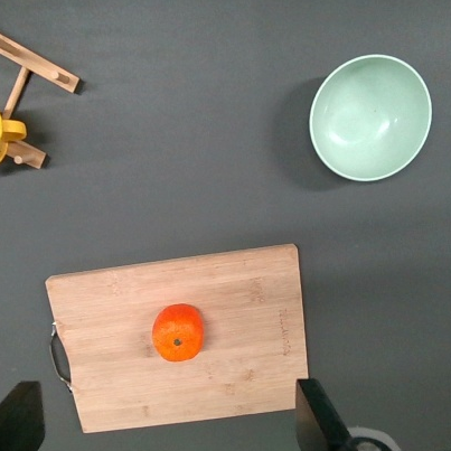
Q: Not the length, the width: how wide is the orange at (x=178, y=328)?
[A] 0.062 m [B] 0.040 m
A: [A]
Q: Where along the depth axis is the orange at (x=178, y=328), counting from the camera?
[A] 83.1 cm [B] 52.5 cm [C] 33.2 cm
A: [B]
